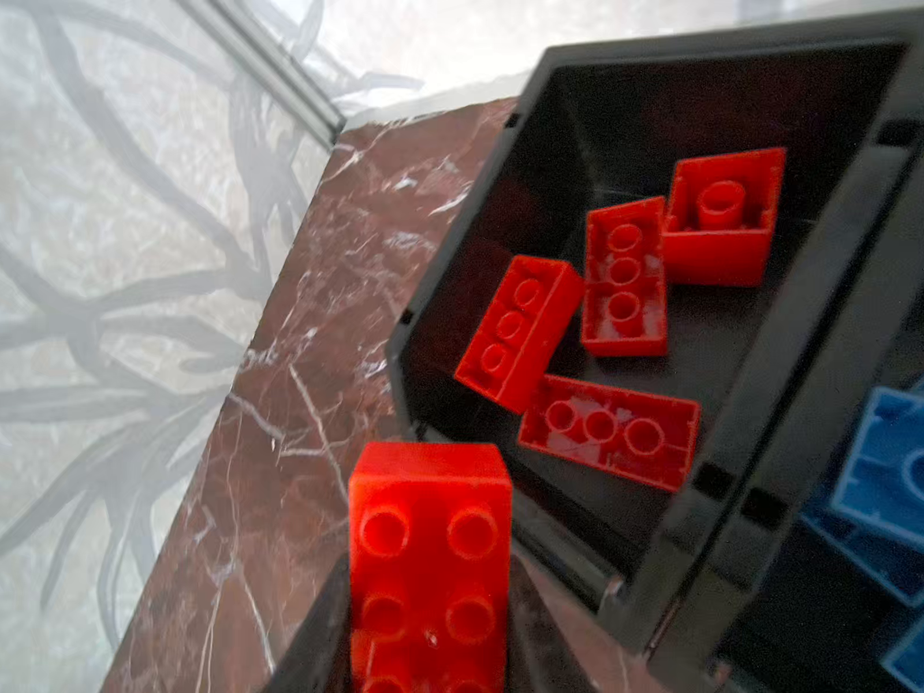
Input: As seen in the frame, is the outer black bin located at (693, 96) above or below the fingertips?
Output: above
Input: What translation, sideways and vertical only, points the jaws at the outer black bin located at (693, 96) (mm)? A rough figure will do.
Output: right by 95 millimetres and up by 101 millimetres
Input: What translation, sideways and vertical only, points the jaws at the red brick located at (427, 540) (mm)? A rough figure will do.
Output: right by 0 millimetres and up by 24 millimetres
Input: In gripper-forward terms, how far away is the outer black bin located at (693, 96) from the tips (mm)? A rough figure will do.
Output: 101 millimetres
